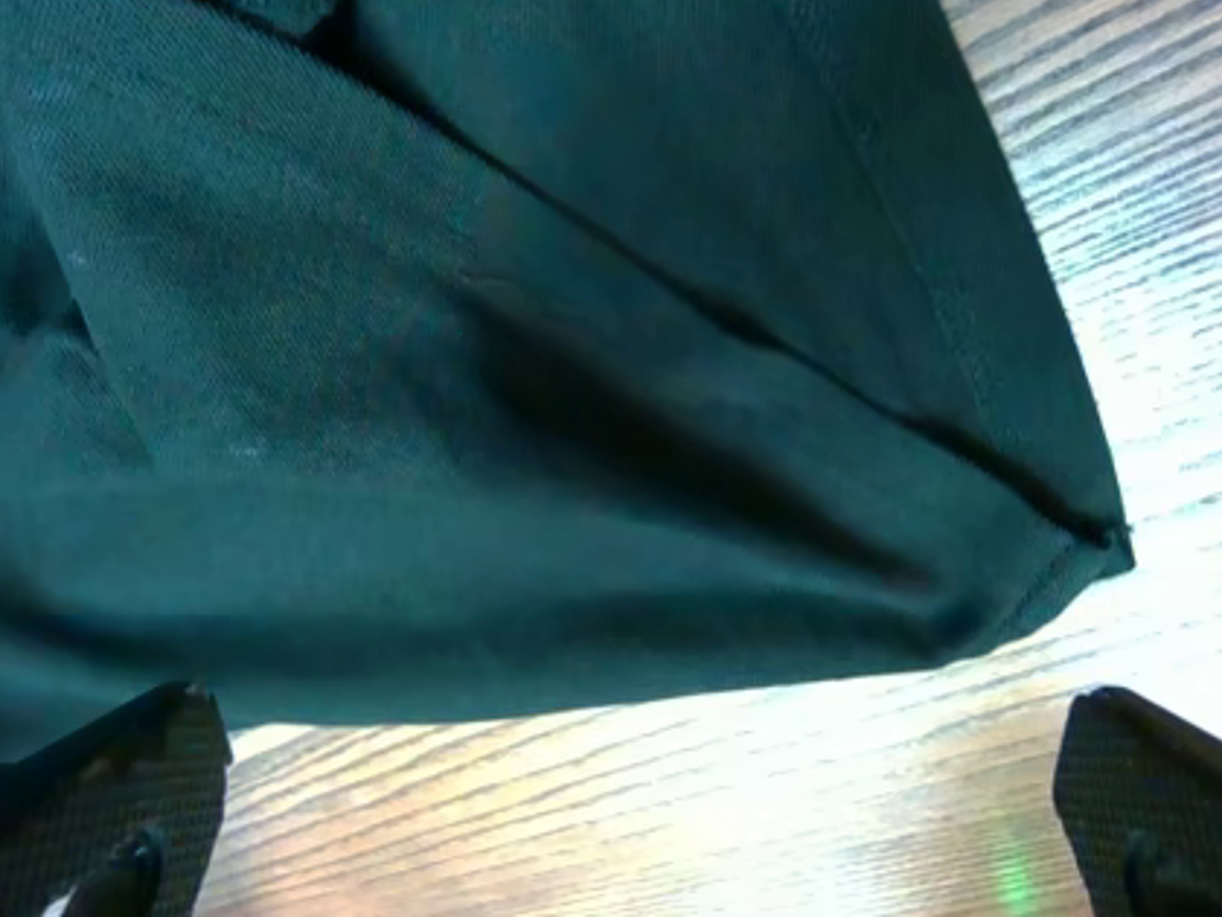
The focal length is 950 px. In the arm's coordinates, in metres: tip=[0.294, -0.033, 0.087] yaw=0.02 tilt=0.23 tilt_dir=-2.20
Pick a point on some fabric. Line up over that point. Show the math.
Fabric: pixel (394, 333)
Spot straight below the gripper: (715, 283)
Error right in the image ≈ -0.061 m
Error up in the image ≈ -0.013 m
Image right, in the arm's axes = (cos(yaw), sin(yaw)) = (cos(0.02), sin(0.02)) = (1.000, 0.020)
Image up, in the arm's axes = (-sin(yaw), cos(yaw)) = (-0.020, 1.000)
Move = error right × image right + error up × image up = -0.061 × (1.000, 0.020) + (-0.013) × (-0.020, 1.000) = (-0.061, -0.014) m
Goal = tip + move = (0.294, -0.033) + (-0.061, -0.014) = (0.233, -0.047) m
Length of the move = √((-0.061)² + (-0.014)²) = 0.063 m
Lined up before the move (within 0.02 m)? 0.063 ≥ 0.02, so no
